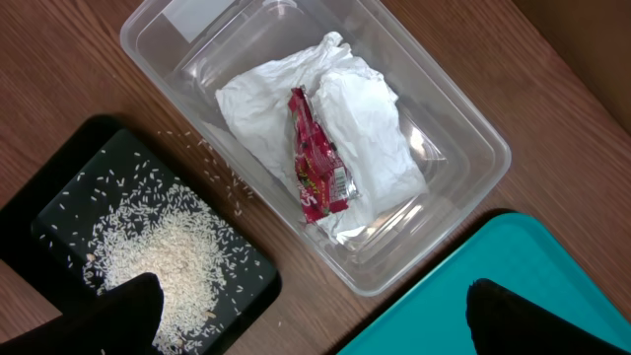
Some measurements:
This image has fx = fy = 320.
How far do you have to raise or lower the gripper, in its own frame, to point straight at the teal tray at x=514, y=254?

Down: 178 mm.

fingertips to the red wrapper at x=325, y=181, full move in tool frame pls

Right: 9 mm / down: 73 mm / forward: 218 mm.

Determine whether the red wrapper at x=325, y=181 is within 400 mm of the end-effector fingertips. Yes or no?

Yes.

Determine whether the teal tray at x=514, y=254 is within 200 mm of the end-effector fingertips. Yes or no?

No.

